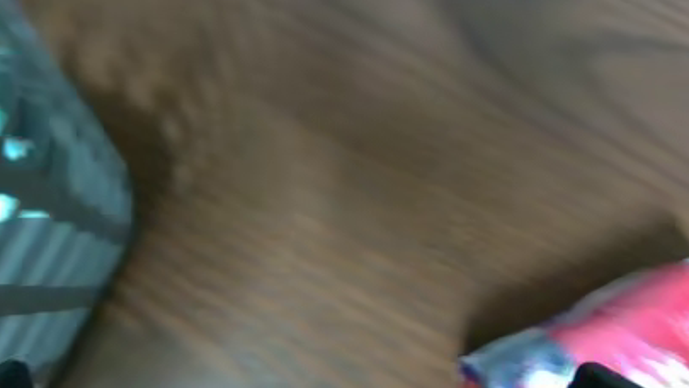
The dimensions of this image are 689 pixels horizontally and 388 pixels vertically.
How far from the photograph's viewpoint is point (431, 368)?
0.960 feet

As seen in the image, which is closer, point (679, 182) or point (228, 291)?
point (228, 291)

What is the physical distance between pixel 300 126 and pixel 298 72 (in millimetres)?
33

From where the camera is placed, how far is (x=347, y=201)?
30.9 centimetres

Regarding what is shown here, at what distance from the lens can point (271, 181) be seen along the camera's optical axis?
12.16 inches

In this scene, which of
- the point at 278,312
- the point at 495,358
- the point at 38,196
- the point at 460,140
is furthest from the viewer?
the point at 460,140

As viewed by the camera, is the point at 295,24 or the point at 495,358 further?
the point at 295,24

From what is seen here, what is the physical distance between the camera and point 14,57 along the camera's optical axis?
0.455ft

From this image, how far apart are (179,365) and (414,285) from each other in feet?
0.43

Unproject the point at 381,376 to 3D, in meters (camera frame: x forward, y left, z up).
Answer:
(0.290, -0.019, -0.096)

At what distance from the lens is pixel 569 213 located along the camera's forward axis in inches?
12.38

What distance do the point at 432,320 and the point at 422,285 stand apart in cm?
1.9

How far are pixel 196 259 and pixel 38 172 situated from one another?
14.7cm

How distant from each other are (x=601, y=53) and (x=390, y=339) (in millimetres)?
207

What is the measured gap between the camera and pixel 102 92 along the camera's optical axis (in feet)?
1.03

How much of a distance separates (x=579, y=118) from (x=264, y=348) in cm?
21.9

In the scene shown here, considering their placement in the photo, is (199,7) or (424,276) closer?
(424,276)

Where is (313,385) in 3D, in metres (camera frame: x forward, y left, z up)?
(0.287, 0.017, -0.100)

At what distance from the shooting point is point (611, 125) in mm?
327

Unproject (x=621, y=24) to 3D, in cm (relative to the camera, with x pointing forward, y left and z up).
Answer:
(34.1, -16.3, 10.0)

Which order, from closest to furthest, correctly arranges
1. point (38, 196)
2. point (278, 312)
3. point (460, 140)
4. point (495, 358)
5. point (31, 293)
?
point (38, 196) < point (31, 293) < point (495, 358) < point (278, 312) < point (460, 140)

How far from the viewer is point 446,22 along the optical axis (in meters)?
0.34

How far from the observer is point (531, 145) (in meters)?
0.32
